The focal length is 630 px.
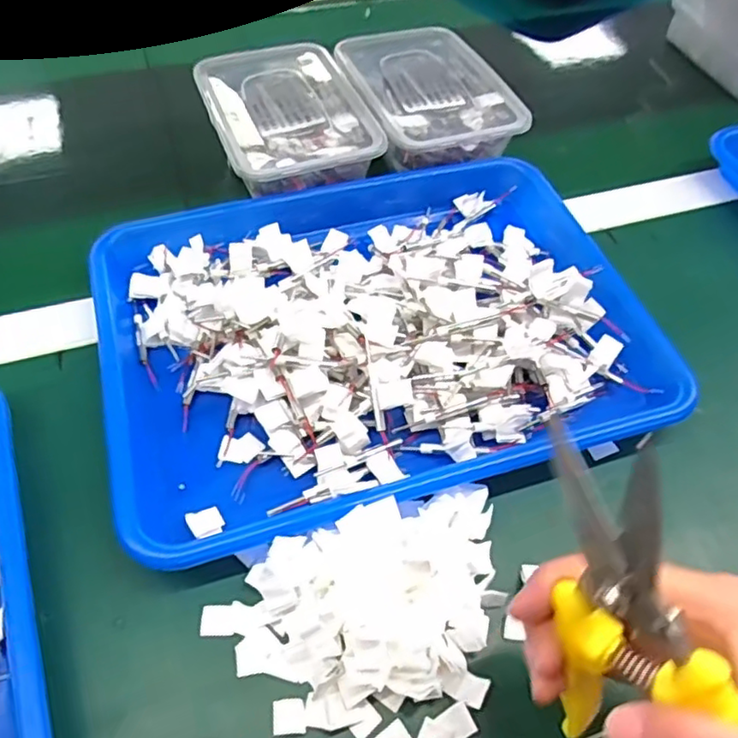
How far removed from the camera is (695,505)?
0.352m

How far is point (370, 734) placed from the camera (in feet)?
0.922

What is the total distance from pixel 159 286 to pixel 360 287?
0.132 meters

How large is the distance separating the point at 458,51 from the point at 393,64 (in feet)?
0.196

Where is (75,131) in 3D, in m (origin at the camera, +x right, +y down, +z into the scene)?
(-0.259, -0.210, 0.555)

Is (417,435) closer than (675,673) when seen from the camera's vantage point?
No

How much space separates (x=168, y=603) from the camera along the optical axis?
12.36 inches

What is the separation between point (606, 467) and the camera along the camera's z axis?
371 millimetres

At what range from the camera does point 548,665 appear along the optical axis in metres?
0.235

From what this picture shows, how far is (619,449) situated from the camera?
374 millimetres

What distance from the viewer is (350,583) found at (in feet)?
0.983

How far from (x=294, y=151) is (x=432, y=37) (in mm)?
195

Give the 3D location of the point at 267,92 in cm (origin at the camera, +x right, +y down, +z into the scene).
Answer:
(-7.9, -21.6, 49.1)

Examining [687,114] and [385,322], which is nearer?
[385,322]

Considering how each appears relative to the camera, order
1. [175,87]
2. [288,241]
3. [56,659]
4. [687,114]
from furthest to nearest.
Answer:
[687,114], [175,87], [288,241], [56,659]

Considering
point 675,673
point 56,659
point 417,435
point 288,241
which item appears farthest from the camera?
point 288,241

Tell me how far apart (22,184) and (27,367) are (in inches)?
8.62

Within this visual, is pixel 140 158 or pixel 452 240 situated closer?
pixel 452 240

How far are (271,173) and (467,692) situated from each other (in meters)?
0.339

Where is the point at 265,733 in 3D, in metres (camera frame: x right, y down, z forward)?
(-0.046, 0.163, 0.281)

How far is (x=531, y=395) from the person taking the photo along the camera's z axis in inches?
14.74

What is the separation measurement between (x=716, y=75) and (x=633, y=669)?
649mm

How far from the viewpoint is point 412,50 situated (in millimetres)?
542
